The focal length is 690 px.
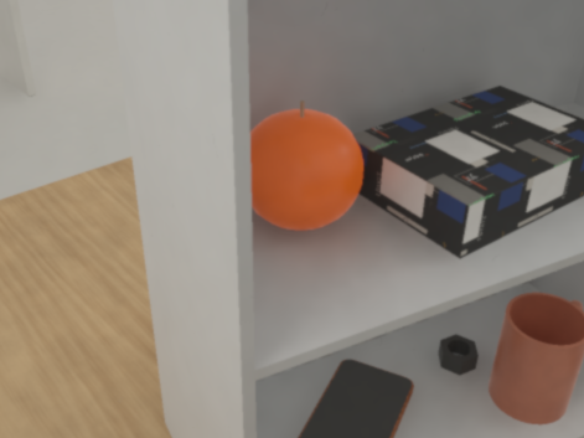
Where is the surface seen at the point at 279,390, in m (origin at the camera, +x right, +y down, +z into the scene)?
(-0.011, 0.151, 0.609)

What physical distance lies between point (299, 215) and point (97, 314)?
0.366 meters

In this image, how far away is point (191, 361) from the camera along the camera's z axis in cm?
43.5

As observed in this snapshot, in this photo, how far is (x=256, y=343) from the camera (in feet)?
1.176

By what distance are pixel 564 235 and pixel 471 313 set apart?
26.7cm

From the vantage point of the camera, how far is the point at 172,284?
43.0 cm

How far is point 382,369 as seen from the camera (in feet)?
2.075

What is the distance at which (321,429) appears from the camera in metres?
0.563

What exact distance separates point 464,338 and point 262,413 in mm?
202

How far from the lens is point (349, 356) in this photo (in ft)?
2.117

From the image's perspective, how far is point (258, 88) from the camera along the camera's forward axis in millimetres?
466

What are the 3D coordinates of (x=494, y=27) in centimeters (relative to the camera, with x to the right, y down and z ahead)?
(15.9, -15.0, 53.7)

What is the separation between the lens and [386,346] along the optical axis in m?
0.657
